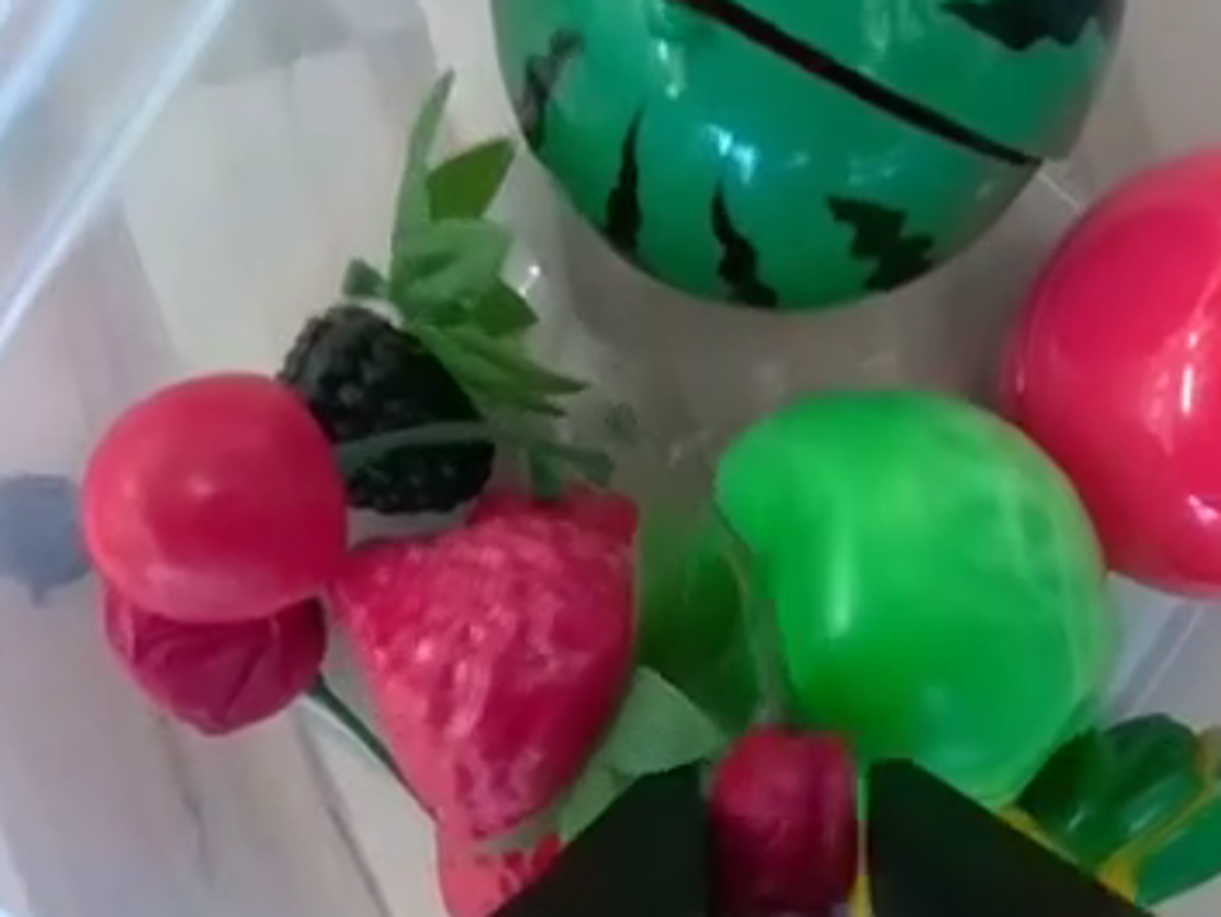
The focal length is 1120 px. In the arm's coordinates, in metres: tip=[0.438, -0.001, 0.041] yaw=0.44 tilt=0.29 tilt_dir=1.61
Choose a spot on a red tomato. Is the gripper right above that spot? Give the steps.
Red tomato: pixel (212, 475)
Spot straight below the gripper: (804, 818)
Gap right in the picture ≈ -0.056 m
Gap up in the picture ≈ 0.034 m
Picture right, in the arm's axes = (cos(yaw), sin(yaw)) = (cos(0.44), sin(0.44)) = (0.905, 0.426)
Picture up, in the arm's axes = (-sin(yaw), cos(yaw)) = (-0.426, 0.905)
Move = gap right × picture right + gap up × picture up = -0.056 × (0.905, 0.426) + 0.034 × (-0.426, 0.905) = (-0.065, 0.007) m
New position = tip + move = (0.438, -0.001) + (-0.065, 0.007) = (0.373, 0.006) m
Length of the move = √((-0.065)² + 0.007²) = 0.065 m
Lined up (within 0.02 m)? 0.065 ≥ 0.02, so no
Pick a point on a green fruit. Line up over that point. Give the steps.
Green fruit: pixel (786, 133)
Spot straight below the gripper: (804, 818)
Gap right in the picture ≈ -0.004 m
Gap up in the picture ≈ 0.063 m
Picture right, in the arm's axes = (cos(yaw), sin(yaw)) = (cos(0.44), sin(0.44)) = (0.905, 0.426)
Picture up, in the arm's axes = (-sin(yaw), cos(yaw)) = (-0.426, 0.905)
Move = gap right × picture right + gap up × picture up = -0.004 × (0.905, 0.426) + 0.063 × (-0.426, 0.905) = (-0.030, 0.055) m
New position = tip + move = (0.438, -0.001) + (-0.030, 0.055) = (0.408, 0.054) m
Length of the move = √((-0.030)² + 0.055²) = 0.063 m
Lined up before moving (within 0.02 m)? 0.063 ≥ 0.02, so no
